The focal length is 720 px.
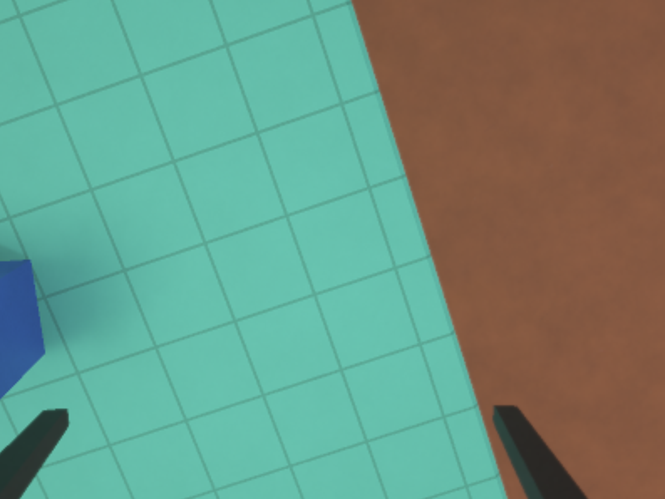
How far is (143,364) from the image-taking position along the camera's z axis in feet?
0.93

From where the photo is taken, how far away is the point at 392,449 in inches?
11.59

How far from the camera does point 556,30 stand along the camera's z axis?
110.7 centimetres

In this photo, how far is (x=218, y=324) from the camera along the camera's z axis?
0.918 ft

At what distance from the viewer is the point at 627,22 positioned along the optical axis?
1109 mm

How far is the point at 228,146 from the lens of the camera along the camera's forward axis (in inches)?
10.42

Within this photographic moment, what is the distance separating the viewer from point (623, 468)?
1.28m

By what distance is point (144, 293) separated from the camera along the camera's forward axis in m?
0.28
